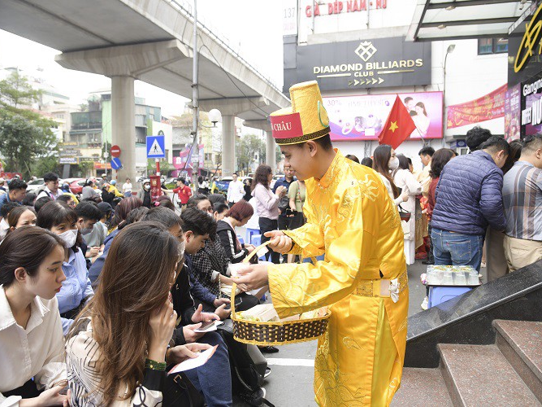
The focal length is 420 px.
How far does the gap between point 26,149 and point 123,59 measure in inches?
614

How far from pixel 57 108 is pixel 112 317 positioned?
82.1 m

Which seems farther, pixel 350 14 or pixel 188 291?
pixel 350 14

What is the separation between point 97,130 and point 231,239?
69.0 meters

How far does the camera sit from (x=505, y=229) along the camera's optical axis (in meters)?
4.21

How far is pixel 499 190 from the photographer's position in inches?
161

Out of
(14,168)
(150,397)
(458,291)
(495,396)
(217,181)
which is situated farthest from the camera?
(14,168)

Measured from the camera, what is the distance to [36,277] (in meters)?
2.14

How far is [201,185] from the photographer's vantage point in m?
19.2

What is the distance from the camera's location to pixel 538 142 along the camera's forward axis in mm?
3907

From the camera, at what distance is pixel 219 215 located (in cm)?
582

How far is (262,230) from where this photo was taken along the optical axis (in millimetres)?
7550

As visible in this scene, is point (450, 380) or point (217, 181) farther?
point (217, 181)

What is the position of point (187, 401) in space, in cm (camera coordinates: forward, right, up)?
(181, -36, -84)

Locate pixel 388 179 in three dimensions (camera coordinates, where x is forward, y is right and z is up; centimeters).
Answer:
(554, 153, 31)

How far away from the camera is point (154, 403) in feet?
5.19

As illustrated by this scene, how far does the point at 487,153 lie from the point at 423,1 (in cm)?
339

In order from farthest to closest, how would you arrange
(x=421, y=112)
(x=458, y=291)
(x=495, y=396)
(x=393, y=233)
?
(x=421, y=112) > (x=458, y=291) > (x=495, y=396) > (x=393, y=233)

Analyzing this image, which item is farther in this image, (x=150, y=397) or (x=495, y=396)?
(x=495, y=396)

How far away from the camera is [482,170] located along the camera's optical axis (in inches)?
164

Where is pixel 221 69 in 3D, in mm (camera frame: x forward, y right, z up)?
(23904, -2792, 7529)

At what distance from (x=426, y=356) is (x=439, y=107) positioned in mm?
18584

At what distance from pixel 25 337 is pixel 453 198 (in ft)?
12.9
